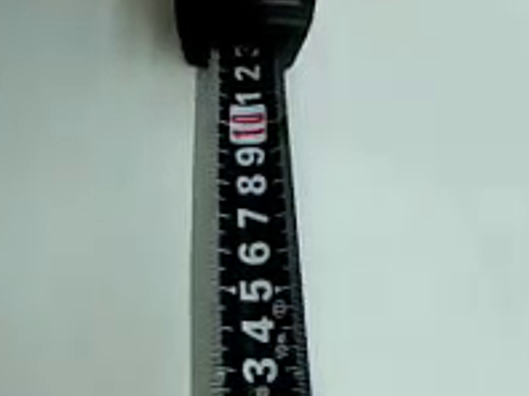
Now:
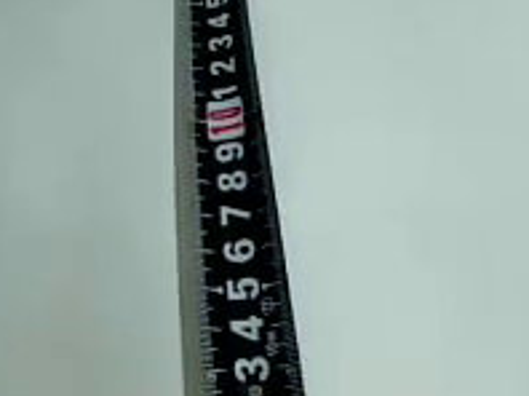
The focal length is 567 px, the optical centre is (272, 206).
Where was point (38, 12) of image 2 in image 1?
[30, 186]
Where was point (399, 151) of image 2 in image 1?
out of view
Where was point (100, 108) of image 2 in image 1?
[105, 341]
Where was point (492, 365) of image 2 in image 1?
out of view
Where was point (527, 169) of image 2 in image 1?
out of view
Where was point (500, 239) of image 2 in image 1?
out of view
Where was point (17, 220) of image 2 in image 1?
out of view
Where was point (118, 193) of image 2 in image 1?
out of view
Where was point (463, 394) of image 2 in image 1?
out of view
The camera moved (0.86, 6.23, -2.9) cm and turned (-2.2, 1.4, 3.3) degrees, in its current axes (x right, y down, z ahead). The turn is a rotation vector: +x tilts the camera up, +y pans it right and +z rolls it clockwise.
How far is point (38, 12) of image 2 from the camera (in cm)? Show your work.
In image 1: (30, 186)
Lens distortion: too large to triangulate
Depth ≈ 18.3 cm
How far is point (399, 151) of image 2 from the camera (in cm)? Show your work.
In image 1: out of view, so can't triangulate
Depth ≈ 17.3 cm
